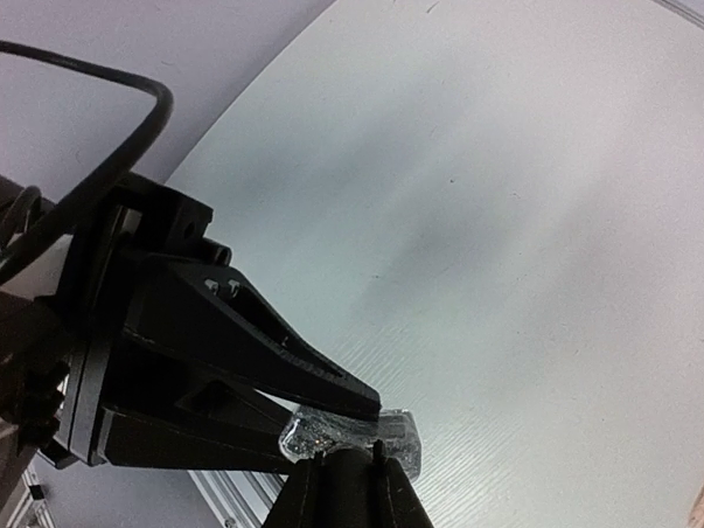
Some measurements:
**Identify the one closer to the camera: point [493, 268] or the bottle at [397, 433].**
the bottle at [397, 433]

